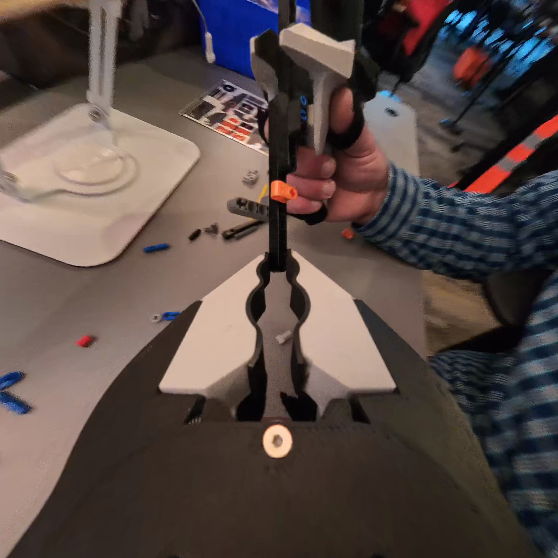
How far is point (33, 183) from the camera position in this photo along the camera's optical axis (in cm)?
23.8

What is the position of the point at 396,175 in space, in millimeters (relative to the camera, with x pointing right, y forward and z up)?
(129, 257, 114)

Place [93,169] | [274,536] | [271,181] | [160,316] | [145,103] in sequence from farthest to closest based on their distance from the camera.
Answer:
[145,103]
[93,169]
[160,316]
[271,181]
[274,536]

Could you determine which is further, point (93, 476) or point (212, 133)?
point (212, 133)

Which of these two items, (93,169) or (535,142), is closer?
(93,169)

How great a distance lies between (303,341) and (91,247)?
24.7cm

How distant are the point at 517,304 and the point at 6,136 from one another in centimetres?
59.9

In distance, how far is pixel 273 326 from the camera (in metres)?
0.240

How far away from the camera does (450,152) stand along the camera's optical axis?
2.243m

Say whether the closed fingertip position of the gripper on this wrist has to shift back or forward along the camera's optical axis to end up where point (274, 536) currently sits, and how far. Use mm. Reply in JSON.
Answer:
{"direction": "back", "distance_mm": 114}

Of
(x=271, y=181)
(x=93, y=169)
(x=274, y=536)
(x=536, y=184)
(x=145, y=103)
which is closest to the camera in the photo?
(x=274, y=536)

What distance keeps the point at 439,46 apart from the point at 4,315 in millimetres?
6293

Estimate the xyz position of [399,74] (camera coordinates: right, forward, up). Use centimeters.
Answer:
(85.6, 166.0, 144.8)

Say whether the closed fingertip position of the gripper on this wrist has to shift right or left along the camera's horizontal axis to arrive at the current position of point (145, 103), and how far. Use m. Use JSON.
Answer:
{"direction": "left", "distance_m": 0.201}

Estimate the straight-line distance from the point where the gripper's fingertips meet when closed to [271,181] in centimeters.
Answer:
4.5

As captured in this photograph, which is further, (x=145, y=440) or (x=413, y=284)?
(x=413, y=284)

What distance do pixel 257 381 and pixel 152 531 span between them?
0.180 m

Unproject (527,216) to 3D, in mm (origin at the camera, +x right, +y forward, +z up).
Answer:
(302, 285, 76)

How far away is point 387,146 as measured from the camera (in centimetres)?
47.8

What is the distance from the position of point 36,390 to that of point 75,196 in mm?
189

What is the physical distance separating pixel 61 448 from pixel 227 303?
179mm

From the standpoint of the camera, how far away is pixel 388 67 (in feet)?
5.415

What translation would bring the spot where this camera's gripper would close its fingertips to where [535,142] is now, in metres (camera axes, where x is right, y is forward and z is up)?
(1.294, 1.031, 0.674)

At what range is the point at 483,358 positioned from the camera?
12.80 inches

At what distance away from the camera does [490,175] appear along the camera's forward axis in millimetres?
1380

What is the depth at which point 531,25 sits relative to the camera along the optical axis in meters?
2.481

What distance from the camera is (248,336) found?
79 mm
